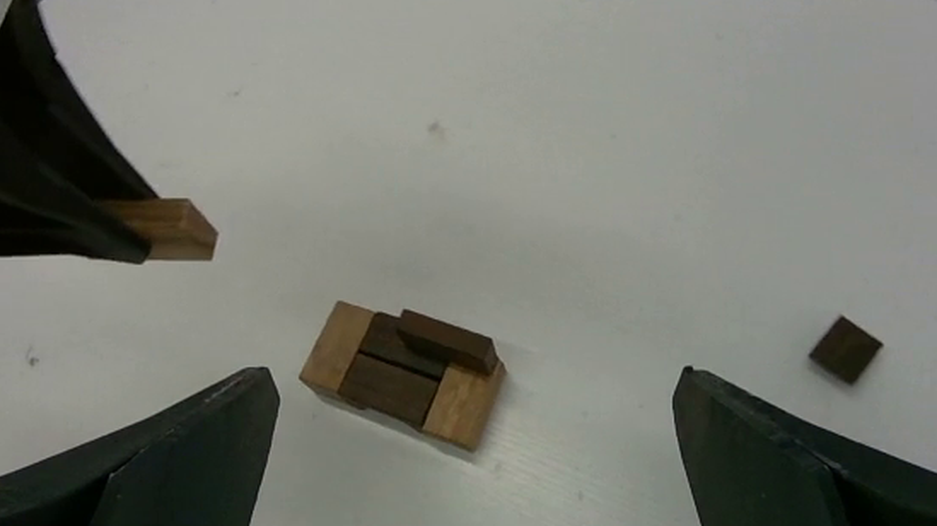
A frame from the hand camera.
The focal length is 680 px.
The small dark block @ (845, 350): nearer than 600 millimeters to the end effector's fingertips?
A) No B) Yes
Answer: B)
